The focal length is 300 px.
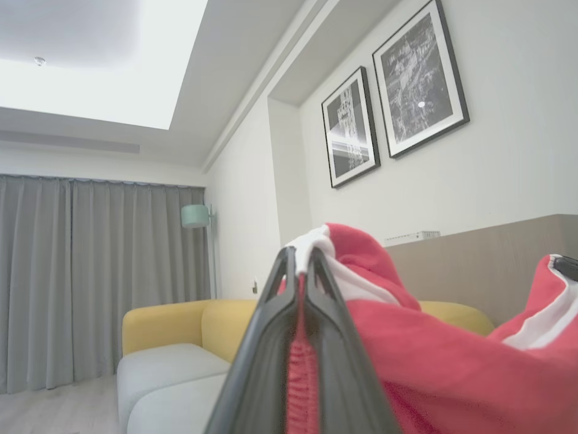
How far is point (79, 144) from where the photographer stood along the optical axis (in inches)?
124.08

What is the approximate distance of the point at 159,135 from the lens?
316.1cm

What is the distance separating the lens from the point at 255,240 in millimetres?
2456

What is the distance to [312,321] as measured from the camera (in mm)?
79

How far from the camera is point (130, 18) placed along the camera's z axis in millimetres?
1917

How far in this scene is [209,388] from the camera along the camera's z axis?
123.9 centimetres

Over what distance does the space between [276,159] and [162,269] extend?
2.093m

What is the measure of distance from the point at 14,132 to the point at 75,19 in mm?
1616

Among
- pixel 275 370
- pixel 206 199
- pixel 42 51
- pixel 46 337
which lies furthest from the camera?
pixel 206 199

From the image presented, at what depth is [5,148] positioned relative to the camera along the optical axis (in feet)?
9.709

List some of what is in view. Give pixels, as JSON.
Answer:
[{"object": "red garment", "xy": [446, 366]}]

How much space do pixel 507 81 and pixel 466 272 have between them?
2.494 ft

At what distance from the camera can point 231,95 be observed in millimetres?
2644

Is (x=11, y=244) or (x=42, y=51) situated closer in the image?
(x=42, y=51)

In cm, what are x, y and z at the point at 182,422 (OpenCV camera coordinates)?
(-34.6, 66.7, 94.1)

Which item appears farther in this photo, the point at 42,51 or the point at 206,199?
the point at 206,199

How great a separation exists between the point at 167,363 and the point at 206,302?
3.303 ft

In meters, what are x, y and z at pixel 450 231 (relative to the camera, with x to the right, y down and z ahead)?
(0.713, 0.065, 1.293)
